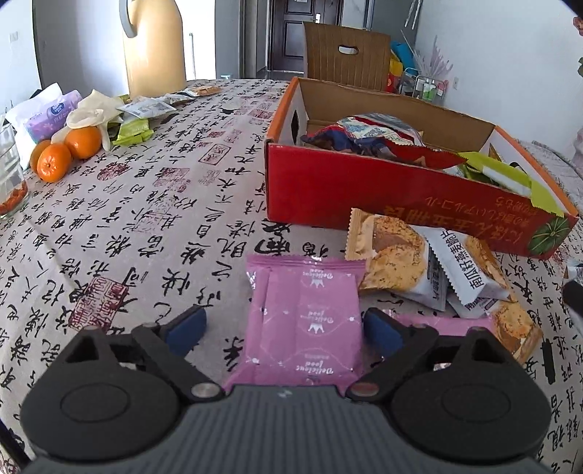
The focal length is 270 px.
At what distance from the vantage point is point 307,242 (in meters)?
0.206

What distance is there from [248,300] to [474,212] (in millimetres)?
184

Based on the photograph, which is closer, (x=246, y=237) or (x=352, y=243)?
(x=352, y=243)

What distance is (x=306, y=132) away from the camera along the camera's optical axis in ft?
1.111

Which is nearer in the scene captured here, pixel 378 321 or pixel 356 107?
pixel 378 321

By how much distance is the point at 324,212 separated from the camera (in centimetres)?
20.3

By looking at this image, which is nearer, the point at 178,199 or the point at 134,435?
the point at 134,435

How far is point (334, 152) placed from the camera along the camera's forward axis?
6.43 inches

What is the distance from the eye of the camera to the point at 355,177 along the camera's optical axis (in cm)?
17.5

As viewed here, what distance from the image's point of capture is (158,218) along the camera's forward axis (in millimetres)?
216

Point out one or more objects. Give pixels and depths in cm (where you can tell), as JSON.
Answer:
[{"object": "pink snack packet", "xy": [302, 321], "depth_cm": 13.6}, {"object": "red cardboard box", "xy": [364, 190], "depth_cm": 18.1}, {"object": "glass", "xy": [9, 175]}, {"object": "tan thermos", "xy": [153, 47], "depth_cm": 40.2}]

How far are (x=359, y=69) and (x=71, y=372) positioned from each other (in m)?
1.250

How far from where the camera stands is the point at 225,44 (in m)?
2.256

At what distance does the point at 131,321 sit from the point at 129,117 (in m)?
0.337

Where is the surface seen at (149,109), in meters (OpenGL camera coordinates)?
(-0.209, 0.206, -0.342)

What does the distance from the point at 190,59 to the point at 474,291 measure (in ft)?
9.642

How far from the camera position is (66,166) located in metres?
0.260

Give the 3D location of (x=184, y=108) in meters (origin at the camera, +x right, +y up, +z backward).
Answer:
(-0.183, 0.242, -0.420)
